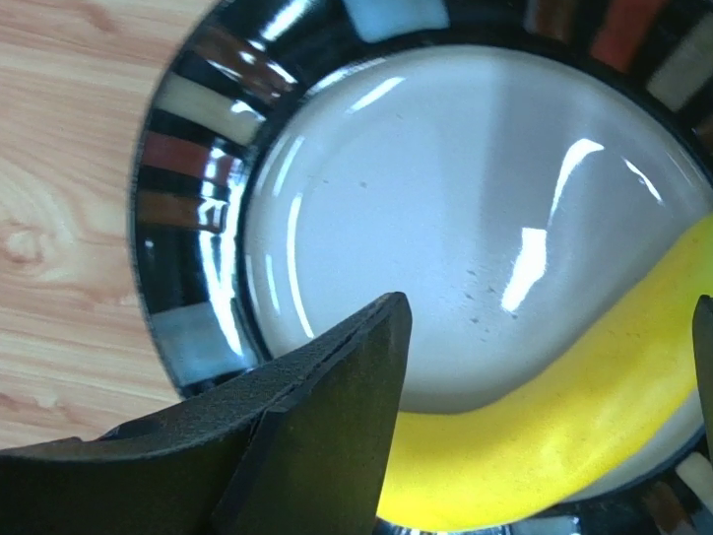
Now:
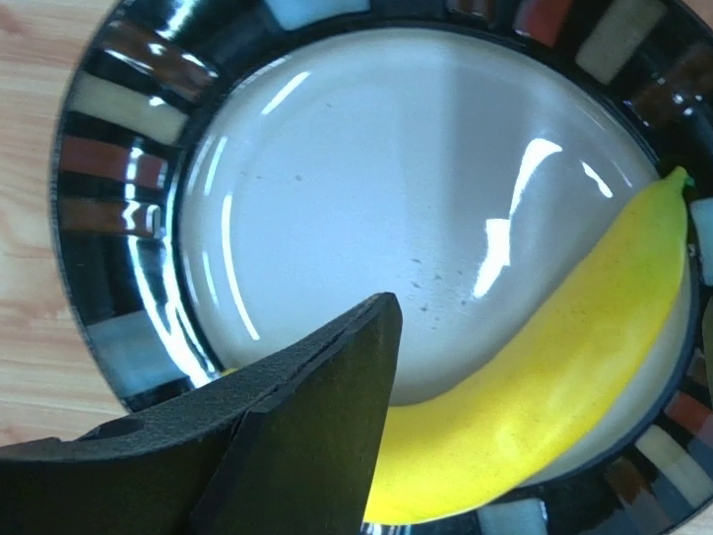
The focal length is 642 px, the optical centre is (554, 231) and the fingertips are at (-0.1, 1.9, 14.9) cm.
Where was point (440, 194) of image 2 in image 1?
[501, 209]
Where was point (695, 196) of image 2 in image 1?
out of view
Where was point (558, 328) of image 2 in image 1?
[610, 349]
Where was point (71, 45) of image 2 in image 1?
[159, 46]
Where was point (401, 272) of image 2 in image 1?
[455, 282]
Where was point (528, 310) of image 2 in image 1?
[579, 329]
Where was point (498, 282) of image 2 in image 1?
[549, 298]
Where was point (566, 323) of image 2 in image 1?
[618, 344]
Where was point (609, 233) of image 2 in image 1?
[666, 258]
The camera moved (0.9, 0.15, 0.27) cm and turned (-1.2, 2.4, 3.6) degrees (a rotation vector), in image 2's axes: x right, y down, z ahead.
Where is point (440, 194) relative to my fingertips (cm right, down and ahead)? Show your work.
In image 1: (501, 209)
Lens distortion: small
Without the rotation = (501, 209) rotated by (1.2, -2.4, -3.6) degrees = (472, 200)
Disparity in x = 472 - 440 = 32 px
Pixels from centre = 472 - 554 = -82 px
Depth = (focal length * move right - pixels from centre * move ahead) / disparity = (642 * 0.9 - (-82) * 0.27) / 32 = (577.8 - (-22.14)) / 32 = 599.94 / 32 = 18.7 cm
Right of the camera = (x - centre x) * depth / focal length = (440 - 554) * 18.7 / 642 = -3.3 cm
Down from the camera = (y - centre y) * depth / focal length = (194 - 231) * 18.7 / 642 = -1.1 cm
From the fingertips = (right, down, depth) - fingertips = (-3.3, -1.1, 18.7) - (-0.1, 1.9, 14.9) = (-3.2, -3.0, 3.8) cm
Between the fingers? no
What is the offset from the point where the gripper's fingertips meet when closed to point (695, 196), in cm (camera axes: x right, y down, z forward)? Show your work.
In image 1: out of view, so can't triangulate
Estimated depth ~ 17.5 cm
Right of the camera = (x - centre x) * depth / focal length = (695 - 554) * 17.5 / 642 = 3.8 cm
Down from the camera = (y - centre y) * depth / focal length = (196 - 231) * 17.5 / 642 = -1.0 cm
From the fingertips = (right, down, depth) - fingertips = (3.8, -1.0, 17.5) - (-0.1, 1.9, 14.9) = (3.9, -2.9, 2.6) cm
Between the fingers? no
